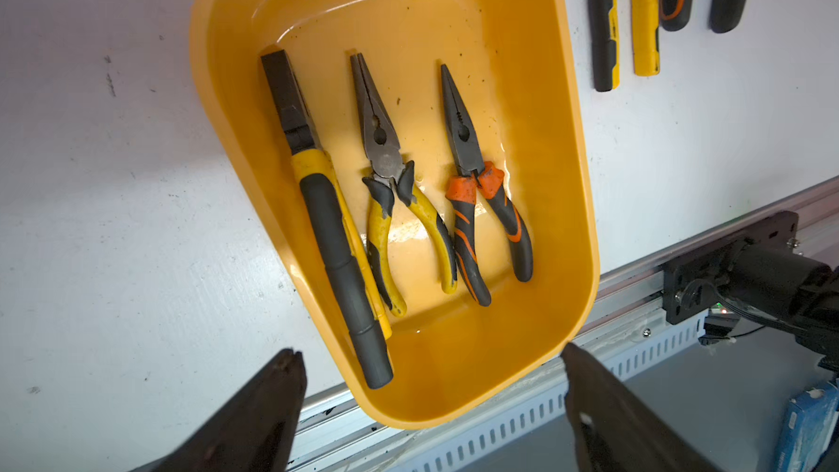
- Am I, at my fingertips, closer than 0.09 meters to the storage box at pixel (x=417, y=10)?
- No.
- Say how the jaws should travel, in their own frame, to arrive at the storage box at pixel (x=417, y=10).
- Left: 0.007 meters; up: 0.093 meters; forward: 0.154 meters.
